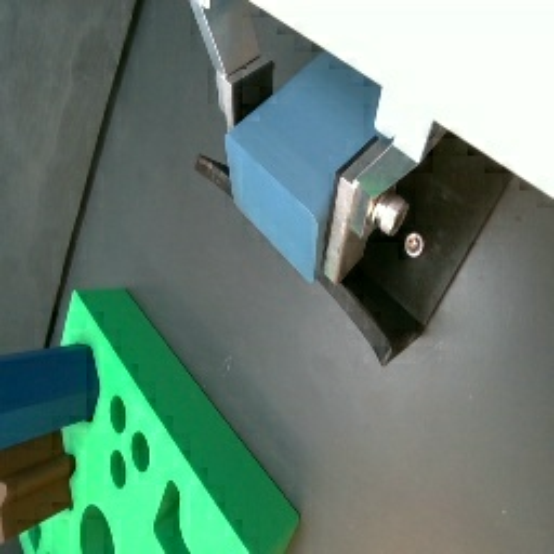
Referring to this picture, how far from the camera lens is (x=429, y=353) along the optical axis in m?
0.185

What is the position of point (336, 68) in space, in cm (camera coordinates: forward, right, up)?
(15.9, 3.1, 7.5)

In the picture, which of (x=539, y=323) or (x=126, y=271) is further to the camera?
(x=126, y=271)

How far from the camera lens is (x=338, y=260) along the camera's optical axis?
0.411 ft

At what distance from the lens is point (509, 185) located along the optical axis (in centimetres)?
16.5

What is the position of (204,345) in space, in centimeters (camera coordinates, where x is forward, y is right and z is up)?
(27.6, -5.4, -4.0)

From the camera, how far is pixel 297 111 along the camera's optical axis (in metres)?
0.143

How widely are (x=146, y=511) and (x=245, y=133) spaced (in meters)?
0.213

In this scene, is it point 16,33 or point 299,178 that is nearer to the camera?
point 299,178

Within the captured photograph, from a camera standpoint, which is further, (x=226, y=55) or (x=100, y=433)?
(x=100, y=433)

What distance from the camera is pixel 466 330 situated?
175 mm

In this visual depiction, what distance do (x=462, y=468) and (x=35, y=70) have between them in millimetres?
419

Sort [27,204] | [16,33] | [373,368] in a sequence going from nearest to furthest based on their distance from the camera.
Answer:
[373,368] → [16,33] → [27,204]

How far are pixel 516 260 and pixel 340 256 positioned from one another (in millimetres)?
102

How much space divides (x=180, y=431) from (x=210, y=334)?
62mm

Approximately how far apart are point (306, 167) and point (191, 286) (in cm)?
17.9

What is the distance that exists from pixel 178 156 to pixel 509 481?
0.281 meters

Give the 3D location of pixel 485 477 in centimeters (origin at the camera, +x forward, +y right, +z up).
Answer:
(17.0, 10.9, -7.5)

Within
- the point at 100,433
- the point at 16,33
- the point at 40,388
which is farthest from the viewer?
the point at 16,33

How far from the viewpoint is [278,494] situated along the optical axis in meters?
0.232

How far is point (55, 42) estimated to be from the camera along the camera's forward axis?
12.38 inches

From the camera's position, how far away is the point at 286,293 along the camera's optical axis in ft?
0.769

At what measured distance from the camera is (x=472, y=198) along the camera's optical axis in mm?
167
